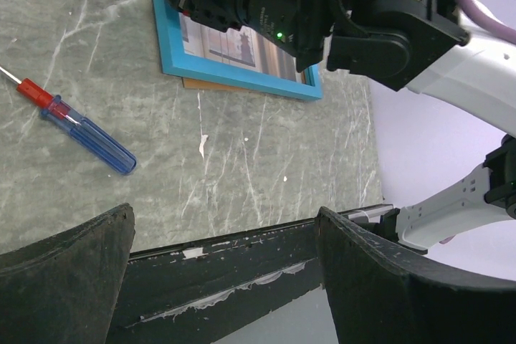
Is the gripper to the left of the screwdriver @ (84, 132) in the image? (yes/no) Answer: no
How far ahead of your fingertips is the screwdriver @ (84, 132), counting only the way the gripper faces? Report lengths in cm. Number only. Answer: 12.9
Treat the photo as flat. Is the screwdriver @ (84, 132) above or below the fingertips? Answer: above
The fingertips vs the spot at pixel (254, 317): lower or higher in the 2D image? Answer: higher
